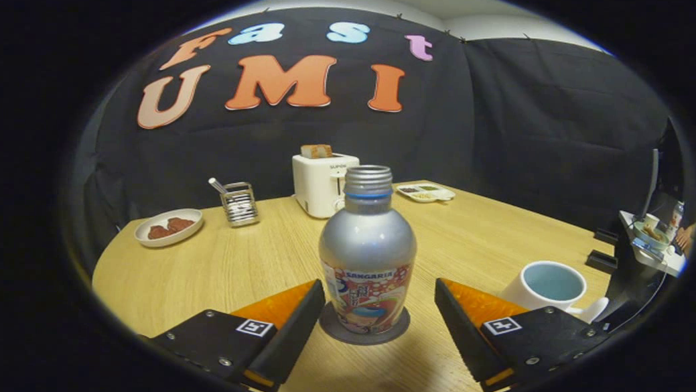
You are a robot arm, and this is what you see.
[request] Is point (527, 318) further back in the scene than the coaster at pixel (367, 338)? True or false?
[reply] False
